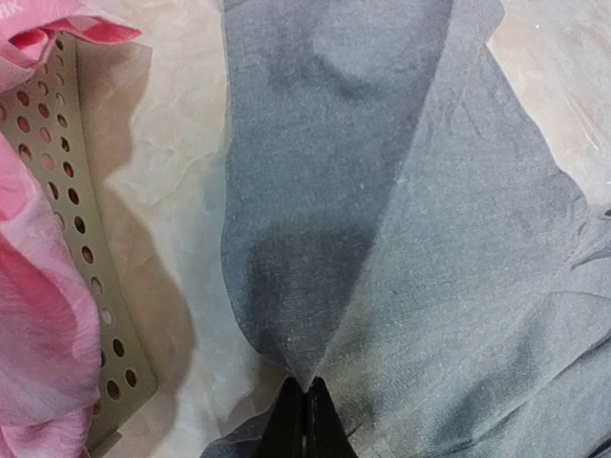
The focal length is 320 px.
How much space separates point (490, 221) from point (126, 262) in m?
0.179

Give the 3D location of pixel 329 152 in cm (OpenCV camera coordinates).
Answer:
(1.2, -3.2, 14.4)

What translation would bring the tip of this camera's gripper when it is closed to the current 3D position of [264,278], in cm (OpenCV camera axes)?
(-1.7, -2.9, 4.9)

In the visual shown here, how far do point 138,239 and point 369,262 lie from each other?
11.2 centimetres

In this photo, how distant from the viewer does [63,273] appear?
6.8 centimetres

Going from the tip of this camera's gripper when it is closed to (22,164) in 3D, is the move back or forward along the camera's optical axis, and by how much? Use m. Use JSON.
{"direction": "back", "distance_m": 0.024}

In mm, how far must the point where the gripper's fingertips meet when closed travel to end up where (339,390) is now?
47

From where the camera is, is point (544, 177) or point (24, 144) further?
point (544, 177)

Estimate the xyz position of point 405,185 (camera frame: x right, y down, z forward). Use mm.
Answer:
(46, -17, 140)

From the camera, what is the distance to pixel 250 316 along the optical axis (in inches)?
5.53

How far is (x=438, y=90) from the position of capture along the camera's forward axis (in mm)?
143

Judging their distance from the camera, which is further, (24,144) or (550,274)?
(550,274)

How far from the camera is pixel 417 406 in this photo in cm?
12.8

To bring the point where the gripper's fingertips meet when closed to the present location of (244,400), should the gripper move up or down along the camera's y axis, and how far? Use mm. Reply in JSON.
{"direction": "down", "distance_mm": 32}

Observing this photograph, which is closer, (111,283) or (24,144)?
(24,144)

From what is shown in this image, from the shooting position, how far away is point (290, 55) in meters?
0.148

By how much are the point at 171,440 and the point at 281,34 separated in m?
0.225

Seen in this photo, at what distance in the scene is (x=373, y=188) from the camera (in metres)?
0.141

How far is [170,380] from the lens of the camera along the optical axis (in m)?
0.142

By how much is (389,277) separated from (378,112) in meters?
0.076

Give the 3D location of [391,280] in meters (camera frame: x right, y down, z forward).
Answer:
(0.039, 0.025, 0.137)

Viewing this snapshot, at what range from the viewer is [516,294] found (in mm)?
131

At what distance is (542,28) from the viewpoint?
0.143m

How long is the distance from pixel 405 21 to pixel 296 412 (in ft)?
0.600

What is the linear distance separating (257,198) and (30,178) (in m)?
0.095
